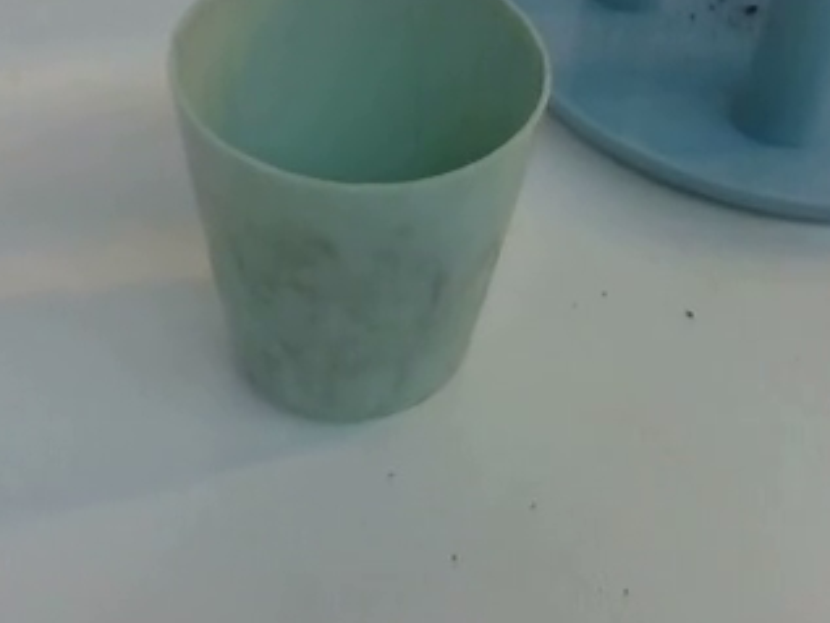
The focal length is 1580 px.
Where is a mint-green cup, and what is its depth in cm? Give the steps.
Position in the image: (360, 92)
Edges: (201, 214), (529, 145)
Size in pixels = sqrt((529 - 201)^2 + (214 - 145)^2) = 335 px
Actual size: about 7.3 cm
Distance = focal length * actual size / size in pixels = 1580 * 7.3 / 335 = 34.4 cm
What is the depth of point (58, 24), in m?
0.486
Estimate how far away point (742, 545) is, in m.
0.371
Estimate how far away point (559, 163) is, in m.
0.453
